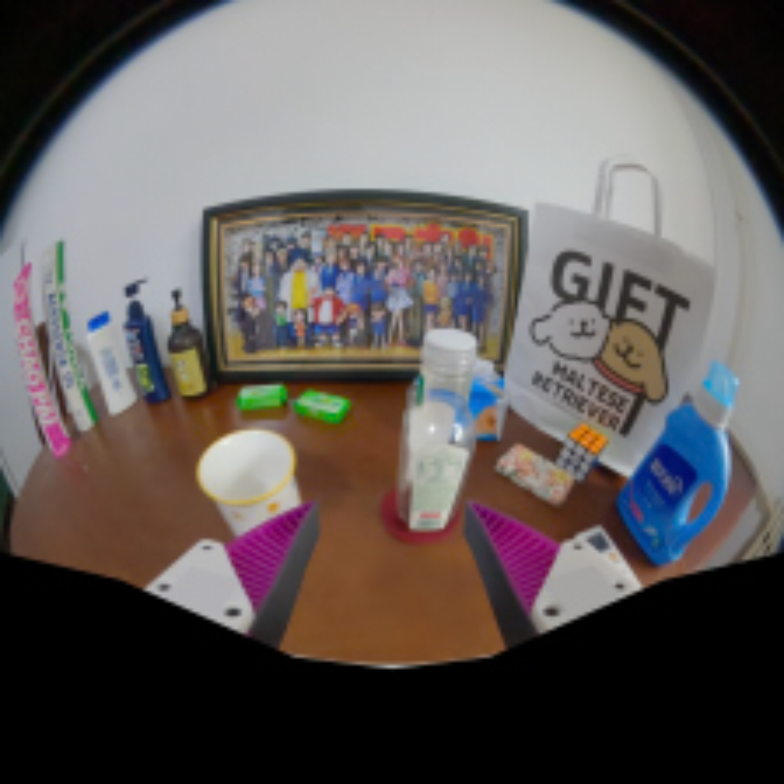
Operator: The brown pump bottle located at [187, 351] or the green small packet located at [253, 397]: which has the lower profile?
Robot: green small packet
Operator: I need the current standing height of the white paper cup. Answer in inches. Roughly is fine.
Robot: 4
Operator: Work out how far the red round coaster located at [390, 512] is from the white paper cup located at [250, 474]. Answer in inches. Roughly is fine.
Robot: 6
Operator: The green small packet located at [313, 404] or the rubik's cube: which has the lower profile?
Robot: green small packet
